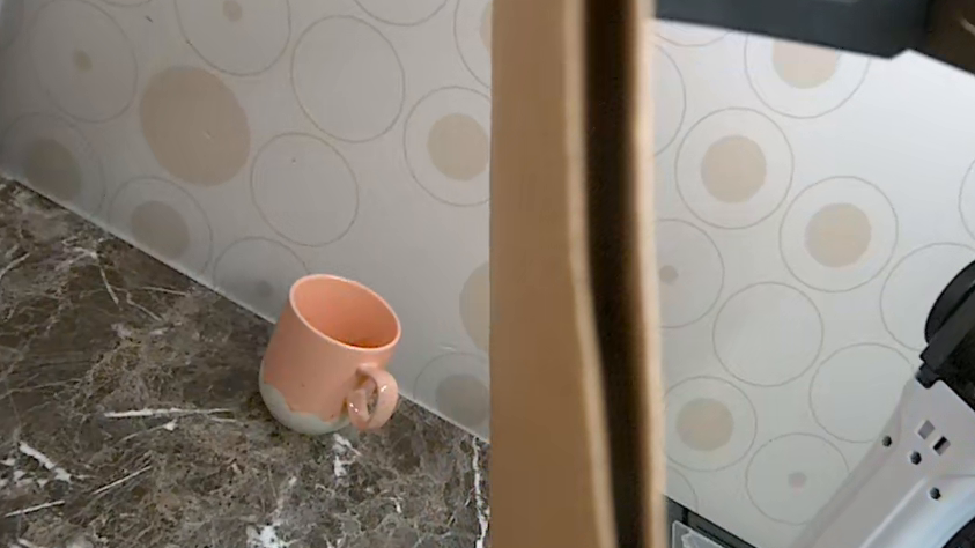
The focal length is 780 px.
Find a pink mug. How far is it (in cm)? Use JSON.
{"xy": [324, 375], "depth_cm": 59.1}
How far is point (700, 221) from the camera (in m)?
0.713
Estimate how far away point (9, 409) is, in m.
0.508
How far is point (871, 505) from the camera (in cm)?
41.3
